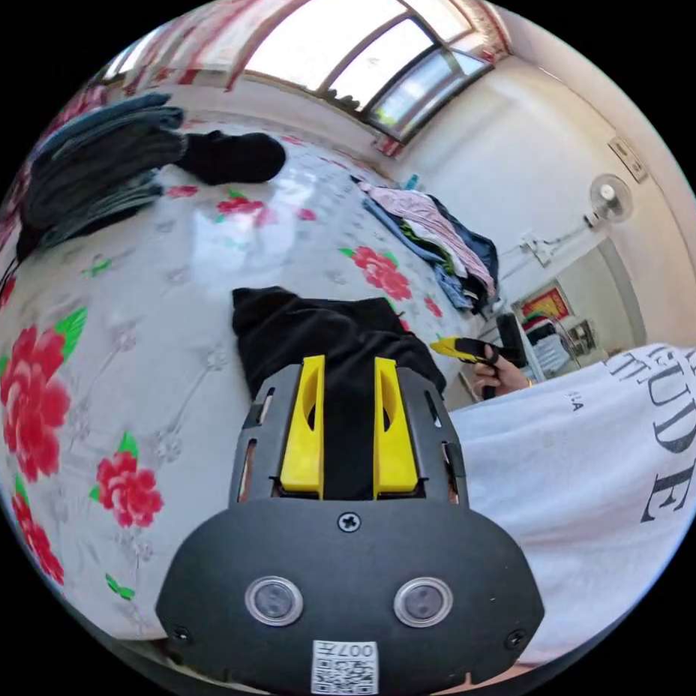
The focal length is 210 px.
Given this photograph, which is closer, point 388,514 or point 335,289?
point 388,514

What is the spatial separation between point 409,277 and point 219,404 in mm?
685

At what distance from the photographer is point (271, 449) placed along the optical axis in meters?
0.069

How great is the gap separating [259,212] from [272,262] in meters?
0.202

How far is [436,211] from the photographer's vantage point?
103.0 centimetres

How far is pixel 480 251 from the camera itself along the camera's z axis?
1.125 m

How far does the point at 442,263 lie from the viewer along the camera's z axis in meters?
0.923

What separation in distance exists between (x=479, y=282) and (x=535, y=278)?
4.465 ft

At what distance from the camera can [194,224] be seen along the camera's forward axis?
32.8 cm

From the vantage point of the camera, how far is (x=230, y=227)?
378mm

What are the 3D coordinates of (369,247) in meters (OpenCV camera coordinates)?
(0.070, -0.335, 0.663)

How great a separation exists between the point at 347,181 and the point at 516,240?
172.9cm

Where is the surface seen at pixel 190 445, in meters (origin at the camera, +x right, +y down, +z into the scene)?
(-0.176, 0.105, 0.180)

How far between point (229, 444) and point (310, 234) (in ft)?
1.709

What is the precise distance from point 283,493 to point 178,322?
0.951 feet

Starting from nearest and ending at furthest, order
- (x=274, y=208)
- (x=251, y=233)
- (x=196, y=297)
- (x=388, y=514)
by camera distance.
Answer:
(x=388, y=514)
(x=196, y=297)
(x=251, y=233)
(x=274, y=208)

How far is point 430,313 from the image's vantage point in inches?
25.82

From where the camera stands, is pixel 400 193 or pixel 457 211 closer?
pixel 400 193

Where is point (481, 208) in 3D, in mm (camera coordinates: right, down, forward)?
(1345, -1444, 1633)

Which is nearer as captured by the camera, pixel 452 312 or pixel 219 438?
pixel 219 438

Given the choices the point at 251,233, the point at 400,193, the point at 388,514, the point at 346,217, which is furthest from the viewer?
the point at 400,193

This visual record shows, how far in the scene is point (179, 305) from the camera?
24.8 centimetres

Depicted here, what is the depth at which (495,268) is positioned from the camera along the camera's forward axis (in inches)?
42.41
